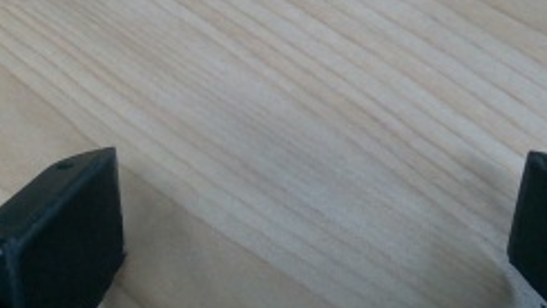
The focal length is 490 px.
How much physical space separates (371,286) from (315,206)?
0.021 meters

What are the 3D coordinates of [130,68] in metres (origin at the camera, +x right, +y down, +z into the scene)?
(-0.037, -0.022, 0.124)

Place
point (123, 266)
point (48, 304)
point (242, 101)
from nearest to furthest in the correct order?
point (48, 304), point (123, 266), point (242, 101)

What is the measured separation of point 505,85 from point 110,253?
4.13 inches

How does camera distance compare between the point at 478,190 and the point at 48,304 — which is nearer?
the point at 48,304

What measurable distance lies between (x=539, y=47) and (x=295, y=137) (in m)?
0.075

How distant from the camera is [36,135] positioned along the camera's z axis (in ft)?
0.371

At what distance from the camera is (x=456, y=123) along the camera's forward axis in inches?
4.75

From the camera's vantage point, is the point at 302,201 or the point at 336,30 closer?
the point at 302,201

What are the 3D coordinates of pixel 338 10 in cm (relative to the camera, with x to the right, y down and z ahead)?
(1.8, -4.1, 13.7)

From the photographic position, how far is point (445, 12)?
13.9 centimetres

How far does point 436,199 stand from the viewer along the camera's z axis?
0.363ft

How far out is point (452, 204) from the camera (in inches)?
4.34

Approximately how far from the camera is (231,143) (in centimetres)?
11.5

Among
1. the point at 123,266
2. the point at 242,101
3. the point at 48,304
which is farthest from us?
the point at 242,101

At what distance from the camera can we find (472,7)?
140mm

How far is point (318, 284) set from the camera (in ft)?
0.329

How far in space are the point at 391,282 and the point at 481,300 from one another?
0.019 m

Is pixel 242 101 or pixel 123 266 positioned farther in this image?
pixel 242 101

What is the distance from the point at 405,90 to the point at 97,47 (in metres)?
0.081

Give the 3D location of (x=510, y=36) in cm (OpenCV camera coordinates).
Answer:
(6.6, -3.3, 13.6)

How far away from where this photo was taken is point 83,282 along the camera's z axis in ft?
0.243

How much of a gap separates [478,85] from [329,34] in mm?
41
